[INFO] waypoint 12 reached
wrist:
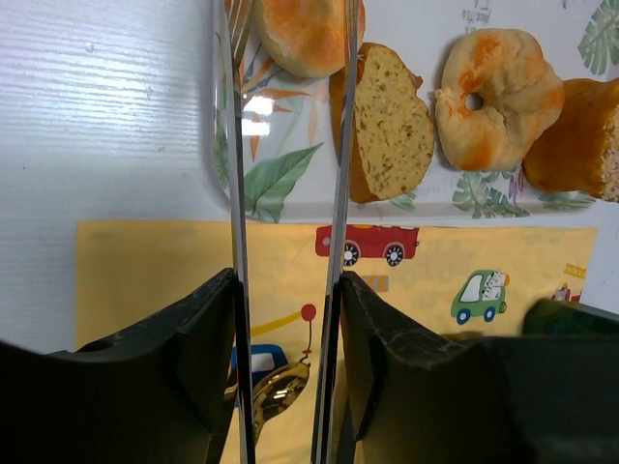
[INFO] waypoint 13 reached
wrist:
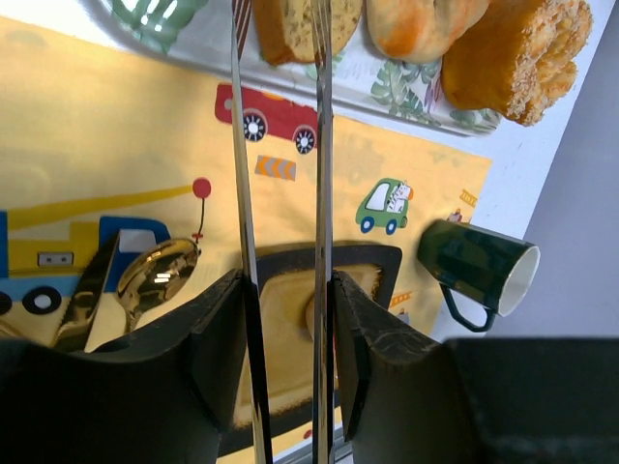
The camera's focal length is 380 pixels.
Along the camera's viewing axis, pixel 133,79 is 0.201m out.
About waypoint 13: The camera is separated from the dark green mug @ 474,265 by 0.402m.
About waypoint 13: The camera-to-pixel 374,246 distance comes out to 0.357m.
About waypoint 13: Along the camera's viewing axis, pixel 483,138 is 0.469m out.
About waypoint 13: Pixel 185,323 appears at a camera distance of 0.091m.
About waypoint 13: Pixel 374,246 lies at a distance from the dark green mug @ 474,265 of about 0.125m.
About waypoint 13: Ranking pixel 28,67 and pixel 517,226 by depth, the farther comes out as pixel 517,226.
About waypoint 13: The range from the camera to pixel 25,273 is 0.201m.
